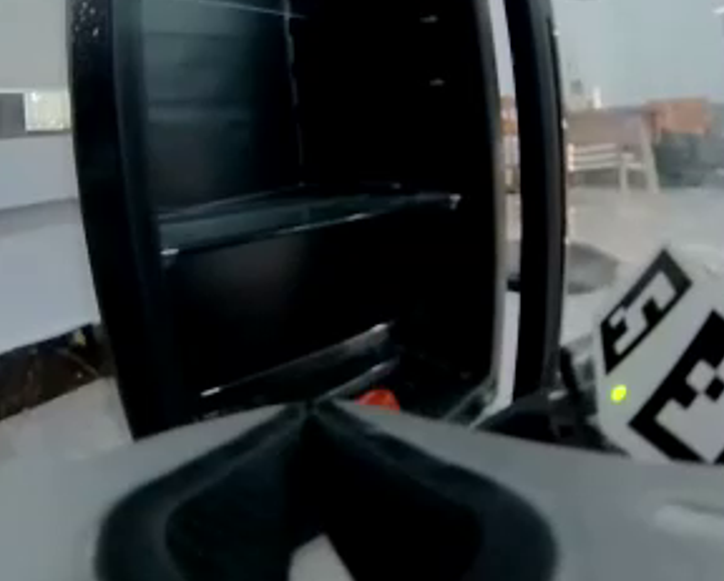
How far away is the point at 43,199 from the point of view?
406 mm

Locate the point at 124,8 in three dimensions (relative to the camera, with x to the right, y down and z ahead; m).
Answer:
(-0.104, -0.124, 0.118)

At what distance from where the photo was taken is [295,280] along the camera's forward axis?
28.7 centimetres

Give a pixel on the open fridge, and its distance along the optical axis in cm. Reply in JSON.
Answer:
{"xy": [280, 86], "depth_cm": 50.3}

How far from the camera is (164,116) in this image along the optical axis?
39.8 centimetres

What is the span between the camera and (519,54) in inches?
11.68

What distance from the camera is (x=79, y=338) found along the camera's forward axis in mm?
504

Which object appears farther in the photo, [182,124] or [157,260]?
[182,124]

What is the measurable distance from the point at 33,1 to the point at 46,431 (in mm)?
777

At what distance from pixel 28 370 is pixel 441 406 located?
0.57 meters

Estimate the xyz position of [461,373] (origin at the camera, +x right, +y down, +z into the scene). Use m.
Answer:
(0.118, 0.099, 0.459)

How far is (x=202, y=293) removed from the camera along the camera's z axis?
236mm

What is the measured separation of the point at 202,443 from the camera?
0.287 feet

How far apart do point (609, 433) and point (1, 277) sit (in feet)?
2.12

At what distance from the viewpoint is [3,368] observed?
0.40 m

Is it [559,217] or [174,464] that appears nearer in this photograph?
[174,464]

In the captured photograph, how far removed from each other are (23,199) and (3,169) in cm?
5.1

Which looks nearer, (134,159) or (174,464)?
(174,464)
